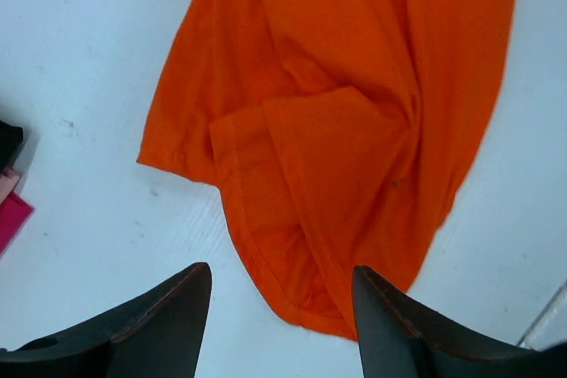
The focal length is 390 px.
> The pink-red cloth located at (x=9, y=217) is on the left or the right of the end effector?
Left
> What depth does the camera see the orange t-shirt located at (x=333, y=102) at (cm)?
27.9cm
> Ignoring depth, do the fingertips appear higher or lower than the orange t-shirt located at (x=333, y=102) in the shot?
Lower
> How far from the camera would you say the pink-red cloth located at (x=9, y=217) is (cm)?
31.8cm
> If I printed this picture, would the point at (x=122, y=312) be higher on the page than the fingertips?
No
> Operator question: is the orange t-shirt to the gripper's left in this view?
No
